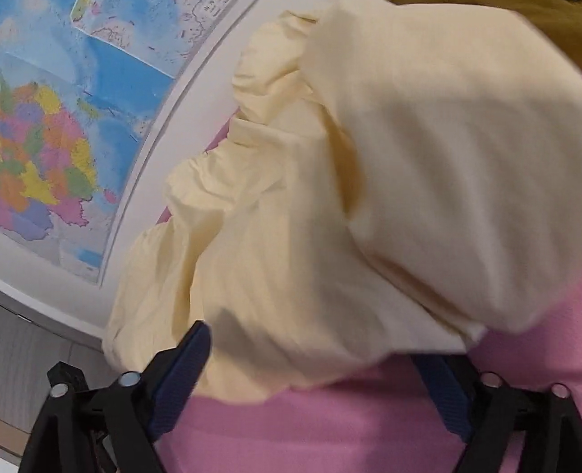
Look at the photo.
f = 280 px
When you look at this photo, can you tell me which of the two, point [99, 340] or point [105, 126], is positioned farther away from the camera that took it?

That's point [99, 340].

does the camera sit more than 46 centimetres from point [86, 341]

Yes.

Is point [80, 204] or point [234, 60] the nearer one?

Going with point [234, 60].

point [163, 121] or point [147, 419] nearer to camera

Should be point [147, 419].

